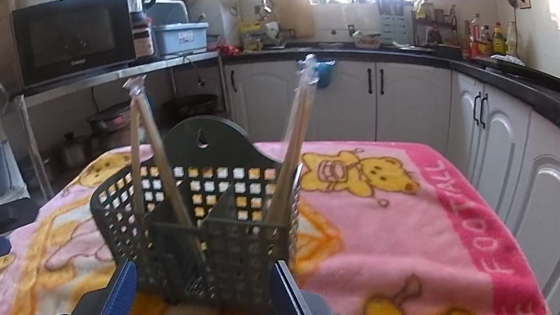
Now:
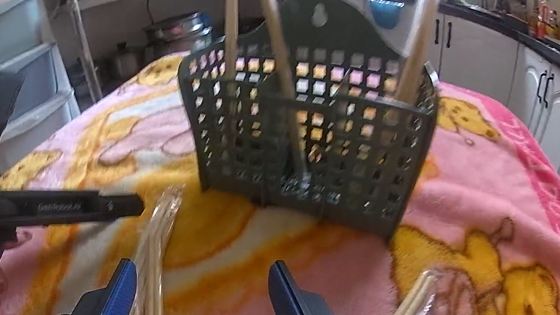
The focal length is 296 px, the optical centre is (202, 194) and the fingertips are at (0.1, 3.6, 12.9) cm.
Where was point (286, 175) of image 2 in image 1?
[192, 277]
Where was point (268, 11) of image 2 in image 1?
[156, 146]
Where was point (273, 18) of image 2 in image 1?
[159, 153]
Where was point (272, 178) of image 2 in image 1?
[176, 283]
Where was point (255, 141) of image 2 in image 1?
[155, 256]
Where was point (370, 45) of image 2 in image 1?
[248, 158]
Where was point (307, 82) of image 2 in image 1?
[200, 196]
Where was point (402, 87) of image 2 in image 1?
[278, 191]
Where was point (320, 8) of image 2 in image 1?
[202, 131]
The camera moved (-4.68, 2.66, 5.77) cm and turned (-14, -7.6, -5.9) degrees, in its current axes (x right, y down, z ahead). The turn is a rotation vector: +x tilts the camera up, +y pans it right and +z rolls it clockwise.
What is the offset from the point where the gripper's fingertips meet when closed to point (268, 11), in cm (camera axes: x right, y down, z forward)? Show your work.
In image 1: (156, 146)
Lens distortion: too large to triangulate
Depth ≈ 17.0 cm
Right of the camera ≈ 4.5 cm
Down from the camera ≈ -12.5 cm
From the fingertips = (right, down, depth) − fingertips = (4.5, -12.5, 17.0) − (0.1, 3.6, 12.9) = (4.4, -16.1, 4.1) cm
If I closed now, would that point be between the fingertips? no
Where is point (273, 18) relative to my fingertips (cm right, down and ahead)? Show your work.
In image 1: (159, 153)
Lens distortion: too large to triangulate
Depth ≈ 17.3 cm
Right of the camera ≈ 4.9 cm
Down from the camera ≈ -12.1 cm
From the fingertips = (right, down, depth) − fingertips = (4.9, -12.1, 17.3) − (0.1, 3.6, 12.9) = (4.8, -15.7, 4.4) cm
If I closed now, would that point be between the fingertips? no
